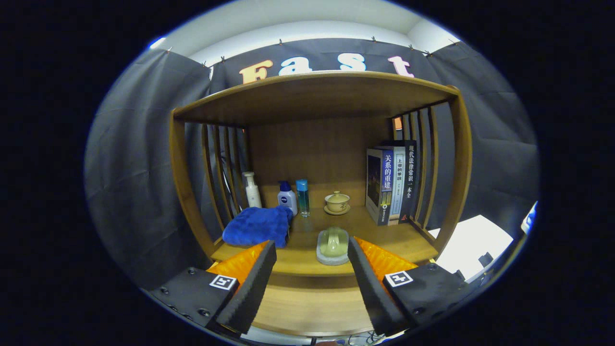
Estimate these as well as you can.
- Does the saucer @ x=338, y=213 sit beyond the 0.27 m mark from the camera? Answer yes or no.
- yes
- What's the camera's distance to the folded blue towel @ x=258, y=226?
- 0.359 m
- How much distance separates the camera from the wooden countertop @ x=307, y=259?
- 0.298 m
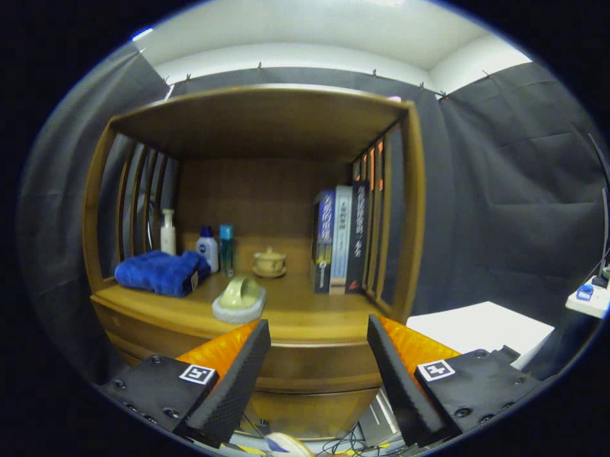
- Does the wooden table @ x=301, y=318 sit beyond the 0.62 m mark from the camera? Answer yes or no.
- no
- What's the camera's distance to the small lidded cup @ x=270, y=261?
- 0.530 m
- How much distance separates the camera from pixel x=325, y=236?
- 0.430 m
